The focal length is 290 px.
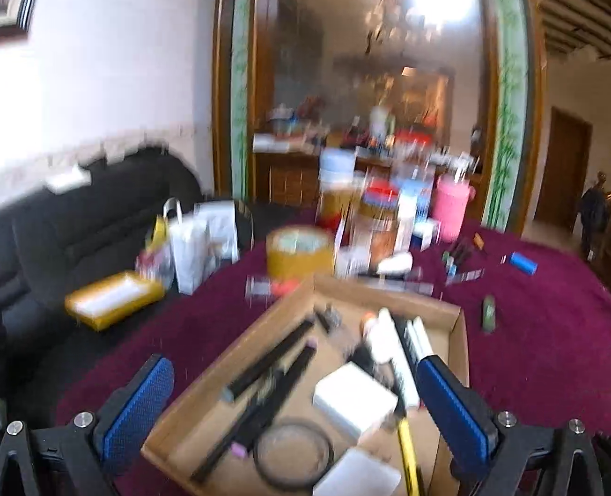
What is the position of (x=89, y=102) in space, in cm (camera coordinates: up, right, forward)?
(70.3, -97.5, 91.8)

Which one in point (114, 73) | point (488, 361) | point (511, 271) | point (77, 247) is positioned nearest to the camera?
point (488, 361)

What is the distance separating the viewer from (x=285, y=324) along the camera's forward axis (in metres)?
0.315

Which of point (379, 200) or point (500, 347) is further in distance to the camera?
point (379, 200)

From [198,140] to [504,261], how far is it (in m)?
1.786

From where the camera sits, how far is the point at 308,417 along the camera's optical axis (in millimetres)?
207

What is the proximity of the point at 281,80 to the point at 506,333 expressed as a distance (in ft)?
5.360

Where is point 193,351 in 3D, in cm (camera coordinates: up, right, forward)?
(-11.1, -12.2, 27.9)

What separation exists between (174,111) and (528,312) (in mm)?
1838

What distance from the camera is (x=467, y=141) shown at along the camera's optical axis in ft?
4.034

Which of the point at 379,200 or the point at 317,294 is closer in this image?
the point at 317,294

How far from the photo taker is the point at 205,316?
337 millimetres

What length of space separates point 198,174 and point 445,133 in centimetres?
147.6

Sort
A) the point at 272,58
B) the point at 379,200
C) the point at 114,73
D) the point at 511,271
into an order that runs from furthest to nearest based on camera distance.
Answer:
the point at 272,58
the point at 114,73
the point at 511,271
the point at 379,200

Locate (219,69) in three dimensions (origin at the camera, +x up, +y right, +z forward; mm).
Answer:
(1050, -482, 1391)

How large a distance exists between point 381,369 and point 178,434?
19.6 centimetres

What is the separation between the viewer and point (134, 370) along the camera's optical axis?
239 mm

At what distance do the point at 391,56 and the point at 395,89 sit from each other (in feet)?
0.600

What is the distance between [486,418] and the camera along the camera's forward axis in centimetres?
5.8

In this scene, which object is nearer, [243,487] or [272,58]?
[243,487]

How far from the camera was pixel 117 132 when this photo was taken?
3.675 feet

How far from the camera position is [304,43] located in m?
1.317

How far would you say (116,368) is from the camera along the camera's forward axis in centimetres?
23.5
